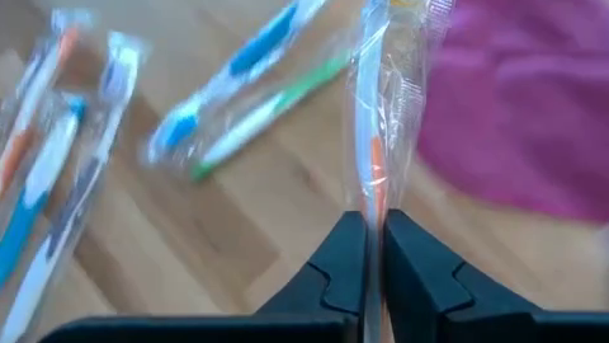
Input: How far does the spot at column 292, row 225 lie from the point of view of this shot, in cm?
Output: Close to 24.0 cm.
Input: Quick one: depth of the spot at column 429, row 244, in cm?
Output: It's about 8.2 cm away.
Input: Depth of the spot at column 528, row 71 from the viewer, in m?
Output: Around 0.245 m.
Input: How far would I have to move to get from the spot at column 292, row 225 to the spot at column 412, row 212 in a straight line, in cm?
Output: Roughly 7.0 cm in a straight line.
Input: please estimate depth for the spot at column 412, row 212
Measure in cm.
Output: Maybe 23.6 cm.
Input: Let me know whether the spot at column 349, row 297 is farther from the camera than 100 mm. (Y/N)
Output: N
